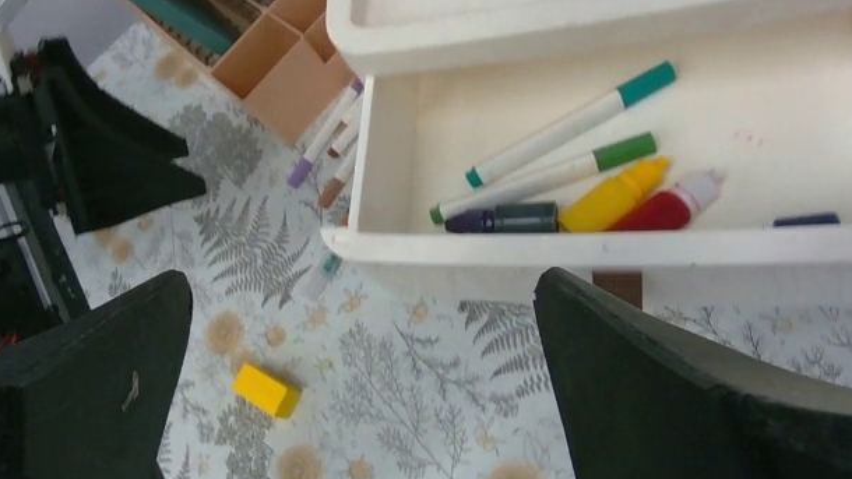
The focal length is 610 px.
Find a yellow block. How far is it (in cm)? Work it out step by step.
Position in the image: (271, 395)
Opposite edges: (236, 376), (294, 407)
Apparent size = √((294 - 236)² + (407 - 376)²) = 66 px
Actual size ≈ 5.6 cm
Depth = focal length × actual size / apparent size = 610 × 5.6 / 66 = 51.8 cm
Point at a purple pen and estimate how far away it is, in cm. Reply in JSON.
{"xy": [317, 144], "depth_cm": 59.8}
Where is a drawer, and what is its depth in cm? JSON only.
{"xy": [806, 105], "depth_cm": 29.2}
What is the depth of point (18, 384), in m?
0.078
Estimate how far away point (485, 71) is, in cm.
36.5
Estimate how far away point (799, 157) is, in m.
0.285
